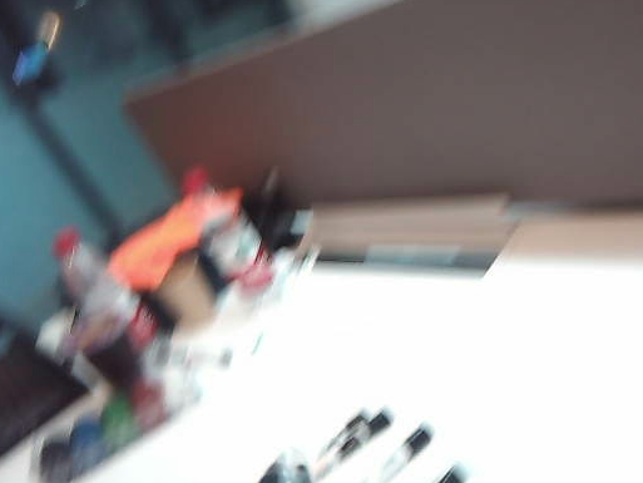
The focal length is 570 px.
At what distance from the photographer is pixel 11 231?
204.2 cm

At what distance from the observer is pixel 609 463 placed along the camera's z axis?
1.362 feet

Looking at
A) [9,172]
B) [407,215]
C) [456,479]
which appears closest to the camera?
[456,479]

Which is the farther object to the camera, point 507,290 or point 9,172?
point 9,172

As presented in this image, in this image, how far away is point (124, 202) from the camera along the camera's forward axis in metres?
2.27

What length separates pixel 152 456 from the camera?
64.5 cm

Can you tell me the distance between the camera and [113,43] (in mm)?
2203

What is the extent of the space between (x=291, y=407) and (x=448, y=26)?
468 millimetres

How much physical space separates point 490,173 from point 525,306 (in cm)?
21.7

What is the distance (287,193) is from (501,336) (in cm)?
56.1

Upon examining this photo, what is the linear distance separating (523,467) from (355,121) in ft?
1.79

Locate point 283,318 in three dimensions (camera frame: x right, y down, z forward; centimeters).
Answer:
(-5.3, 10.7, 79.6)

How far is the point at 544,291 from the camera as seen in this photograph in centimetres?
62.0

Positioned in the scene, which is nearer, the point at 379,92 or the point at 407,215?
the point at 379,92

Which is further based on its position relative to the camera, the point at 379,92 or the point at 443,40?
the point at 379,92

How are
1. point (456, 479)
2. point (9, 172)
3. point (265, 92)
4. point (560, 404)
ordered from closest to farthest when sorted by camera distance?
point (456, 479) < point (560, 404) < point (265, 92) < point (9, 172)

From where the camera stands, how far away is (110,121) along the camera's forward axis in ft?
7.29

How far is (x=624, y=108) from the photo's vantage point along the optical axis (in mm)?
602

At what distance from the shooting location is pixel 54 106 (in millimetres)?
2099

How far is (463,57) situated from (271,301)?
1.410 ft

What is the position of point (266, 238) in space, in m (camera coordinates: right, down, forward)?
(-0.098, -0.004, 1.017)

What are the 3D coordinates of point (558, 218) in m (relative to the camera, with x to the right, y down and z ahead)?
(0.310, -0.029, 0.738)

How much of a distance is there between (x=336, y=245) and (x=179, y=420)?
1.251 feet
